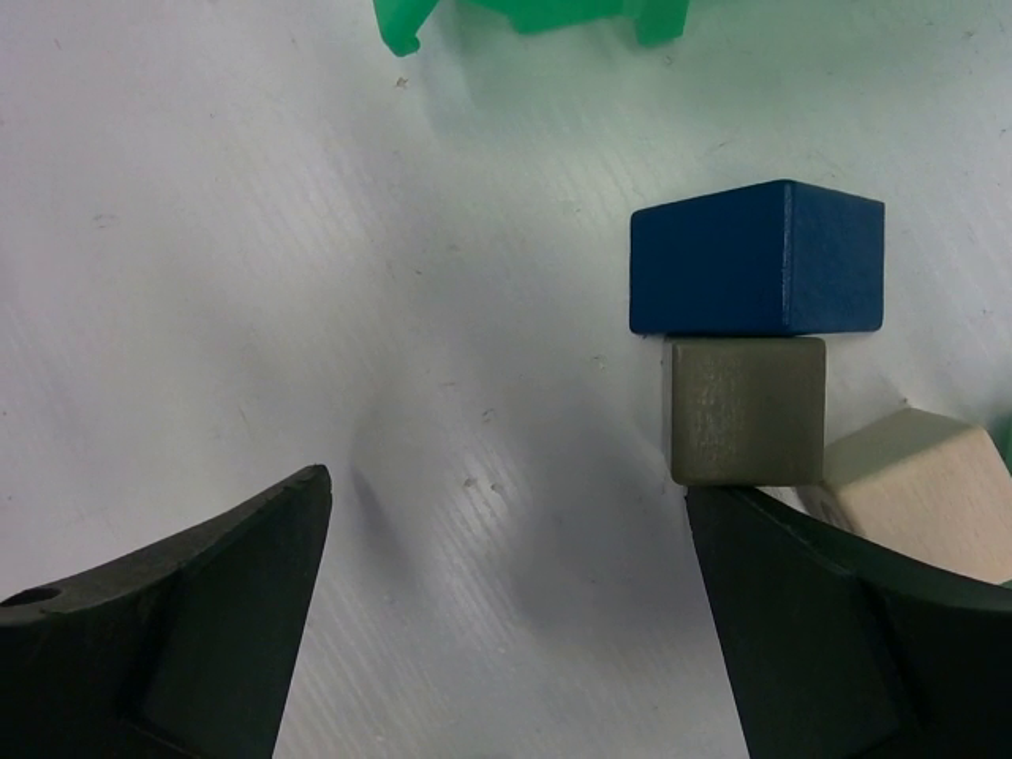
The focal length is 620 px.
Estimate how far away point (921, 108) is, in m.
0.14
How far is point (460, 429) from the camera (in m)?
0.16
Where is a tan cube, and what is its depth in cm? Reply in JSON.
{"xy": [919, 483], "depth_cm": 11.7}
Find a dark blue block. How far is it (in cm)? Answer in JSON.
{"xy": [781, 256], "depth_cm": 12.1}
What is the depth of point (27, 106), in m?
0.17
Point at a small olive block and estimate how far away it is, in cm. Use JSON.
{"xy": [747, 396], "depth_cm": 12.1}
